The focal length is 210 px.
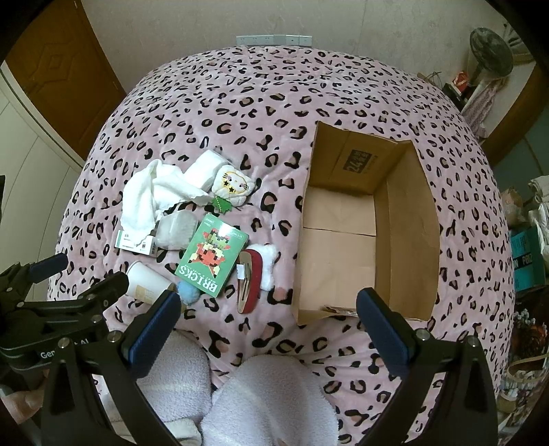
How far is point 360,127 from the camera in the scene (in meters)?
0.447

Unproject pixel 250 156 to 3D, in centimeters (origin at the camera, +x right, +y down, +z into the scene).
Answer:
(-3.9, -15.1, 41.8)

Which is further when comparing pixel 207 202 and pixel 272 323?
pixel 207 202

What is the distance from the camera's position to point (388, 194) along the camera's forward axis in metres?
0.325

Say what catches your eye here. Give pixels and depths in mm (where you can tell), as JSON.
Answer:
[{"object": "fan", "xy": [490, 55]}, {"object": "open brown cardboard box", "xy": [408, 219], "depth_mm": 272}]

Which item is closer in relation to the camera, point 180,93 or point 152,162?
point 152,162

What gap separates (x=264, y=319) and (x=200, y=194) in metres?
0.247

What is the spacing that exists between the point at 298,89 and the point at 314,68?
8.57 inches

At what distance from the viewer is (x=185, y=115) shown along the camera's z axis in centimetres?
46.8

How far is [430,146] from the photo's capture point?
0.442 metres

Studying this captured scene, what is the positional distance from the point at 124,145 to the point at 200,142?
0.817 feet

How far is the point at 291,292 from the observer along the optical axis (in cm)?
33.3

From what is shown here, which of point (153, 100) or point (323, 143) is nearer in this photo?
point (323, 143)

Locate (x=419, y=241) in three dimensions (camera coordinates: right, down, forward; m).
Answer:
(0.211, 0.016, 0.244)

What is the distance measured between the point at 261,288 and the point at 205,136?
1.163ft

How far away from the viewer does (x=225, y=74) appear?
55.6cm

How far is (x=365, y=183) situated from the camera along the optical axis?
360mm

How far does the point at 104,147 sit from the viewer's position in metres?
0.453
